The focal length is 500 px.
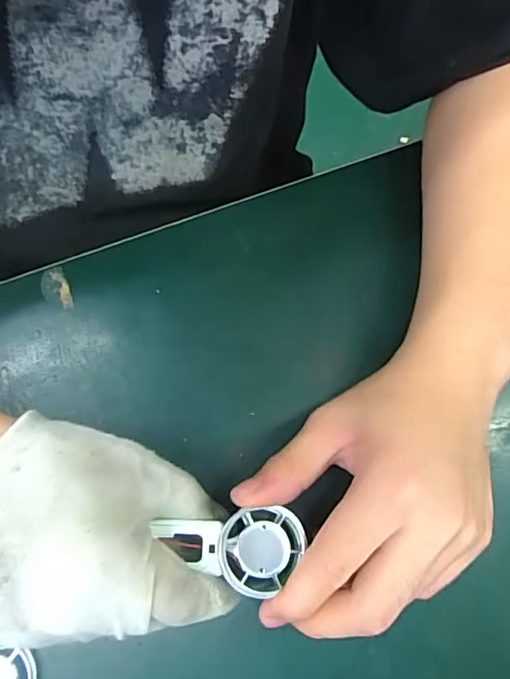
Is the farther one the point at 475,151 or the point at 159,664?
the point at 475,151

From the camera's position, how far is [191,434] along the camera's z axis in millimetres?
277

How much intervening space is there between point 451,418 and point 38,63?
0.290 metres

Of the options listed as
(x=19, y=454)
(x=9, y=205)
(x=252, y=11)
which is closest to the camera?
(x=19, y=454)

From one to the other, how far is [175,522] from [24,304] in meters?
0.170

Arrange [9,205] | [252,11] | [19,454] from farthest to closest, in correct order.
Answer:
[9,205] → [252,11] → [19,454]

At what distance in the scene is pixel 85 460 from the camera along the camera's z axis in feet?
0.665

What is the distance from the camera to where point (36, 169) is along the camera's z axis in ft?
1.115

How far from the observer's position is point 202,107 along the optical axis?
324 millimetres

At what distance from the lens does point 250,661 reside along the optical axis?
9.65 inches

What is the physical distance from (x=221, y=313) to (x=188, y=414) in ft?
0.215

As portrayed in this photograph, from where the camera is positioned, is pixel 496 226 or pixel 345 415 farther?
pixel 496 226

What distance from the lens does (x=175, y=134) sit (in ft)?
1.119

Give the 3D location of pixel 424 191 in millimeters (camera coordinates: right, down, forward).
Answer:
(107, -93, 327)

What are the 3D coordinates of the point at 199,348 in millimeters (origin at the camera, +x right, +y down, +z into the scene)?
(-34, 6, 296)

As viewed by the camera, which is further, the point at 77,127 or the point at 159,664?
the point at 77,127

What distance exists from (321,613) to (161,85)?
0.992 feet

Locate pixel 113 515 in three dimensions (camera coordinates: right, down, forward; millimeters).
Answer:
(-55, 69, 189)

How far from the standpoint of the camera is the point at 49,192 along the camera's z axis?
356 millimetres

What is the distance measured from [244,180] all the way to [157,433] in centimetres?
22.3

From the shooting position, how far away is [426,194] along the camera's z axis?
32.4 cm

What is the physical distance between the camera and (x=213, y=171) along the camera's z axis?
37.0 cm

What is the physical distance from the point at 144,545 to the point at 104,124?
266mm
